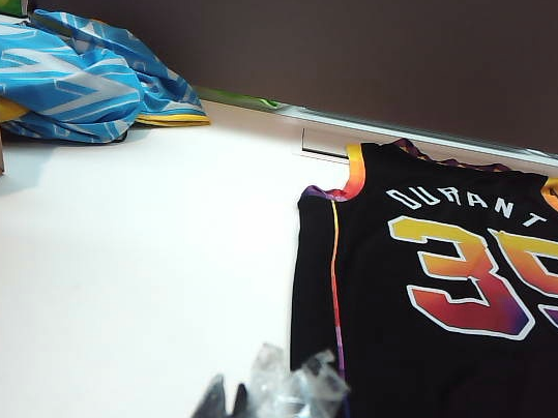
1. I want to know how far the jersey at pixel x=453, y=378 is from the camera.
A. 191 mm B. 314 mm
B
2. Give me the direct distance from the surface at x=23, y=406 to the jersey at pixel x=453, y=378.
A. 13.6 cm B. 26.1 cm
B
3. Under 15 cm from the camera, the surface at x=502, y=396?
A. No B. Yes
A
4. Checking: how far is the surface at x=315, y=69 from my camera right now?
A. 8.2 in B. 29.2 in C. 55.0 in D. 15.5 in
B
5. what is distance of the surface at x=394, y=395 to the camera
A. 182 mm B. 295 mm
B
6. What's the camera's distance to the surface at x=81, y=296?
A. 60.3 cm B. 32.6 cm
B
